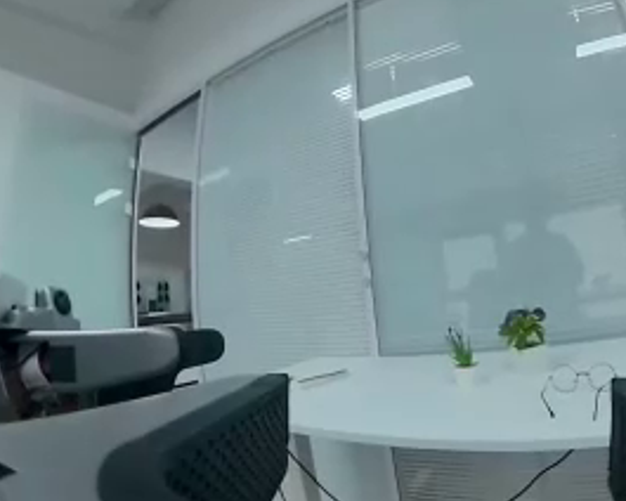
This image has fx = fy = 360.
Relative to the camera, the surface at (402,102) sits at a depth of 125.4 centimeters.
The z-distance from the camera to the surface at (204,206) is 202.8 centimeters.
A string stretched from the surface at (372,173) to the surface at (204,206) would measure 107.6 centimeters.
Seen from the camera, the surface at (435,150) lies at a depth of 115.9 centimeters.
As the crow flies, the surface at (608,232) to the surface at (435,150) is 64.3 centimeters.
